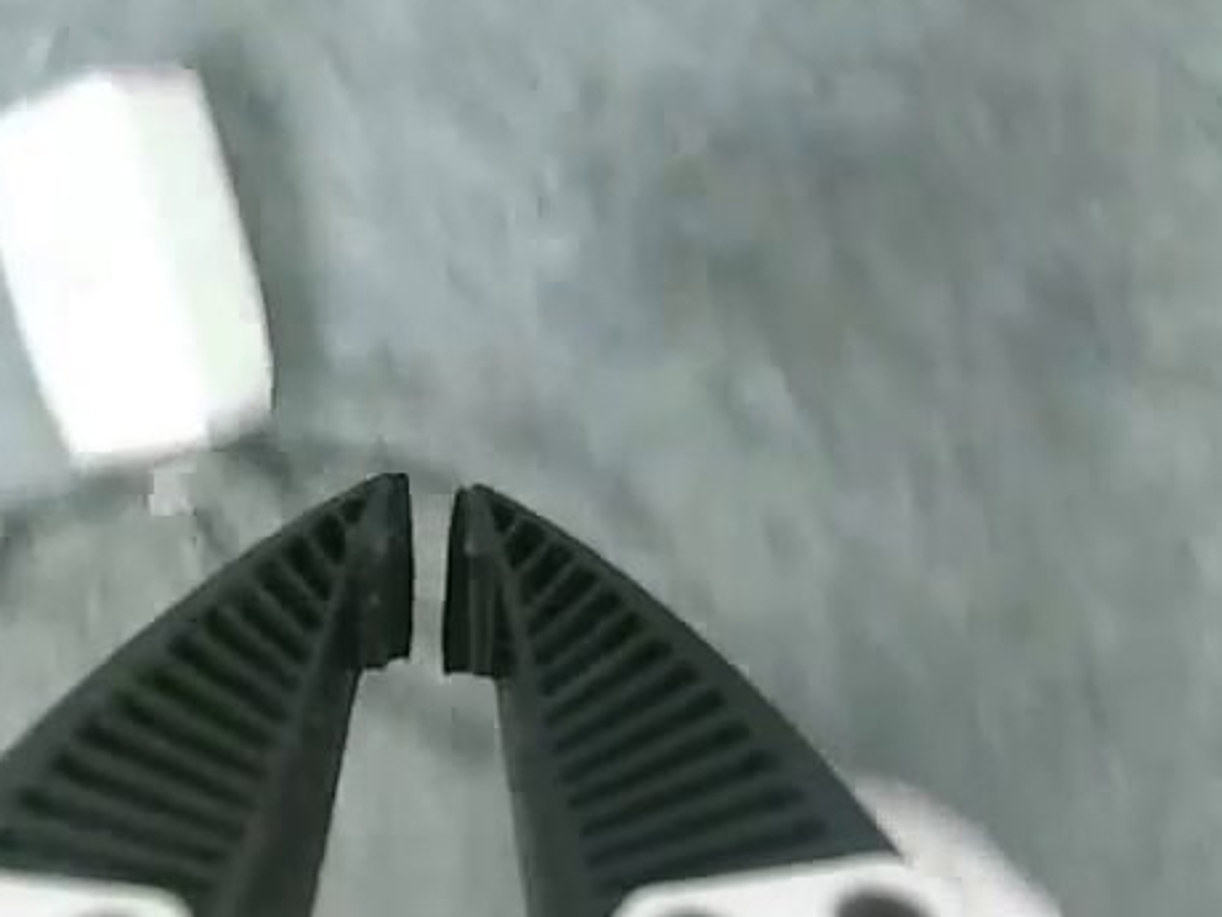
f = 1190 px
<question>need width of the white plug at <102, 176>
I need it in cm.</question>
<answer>3.7</answer>
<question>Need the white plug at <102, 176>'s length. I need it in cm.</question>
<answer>5.8</answer>
